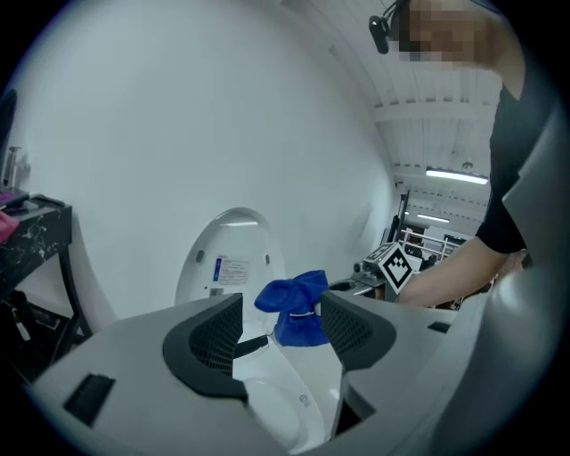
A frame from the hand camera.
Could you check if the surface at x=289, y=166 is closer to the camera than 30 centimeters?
No.
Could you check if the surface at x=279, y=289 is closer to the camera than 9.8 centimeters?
No.
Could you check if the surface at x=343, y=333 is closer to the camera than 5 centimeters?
No.
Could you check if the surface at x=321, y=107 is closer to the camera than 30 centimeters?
No.
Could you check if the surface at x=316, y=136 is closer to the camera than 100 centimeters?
Yes.
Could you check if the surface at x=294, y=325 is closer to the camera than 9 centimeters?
No.
